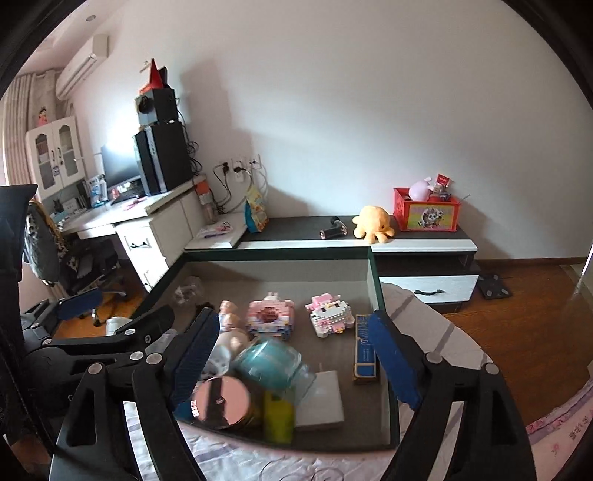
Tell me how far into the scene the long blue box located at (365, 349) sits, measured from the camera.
approx. 19.5 cm
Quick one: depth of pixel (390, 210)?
approx. 117.2 cm
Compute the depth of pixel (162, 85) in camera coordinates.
approx. 81.9 cm
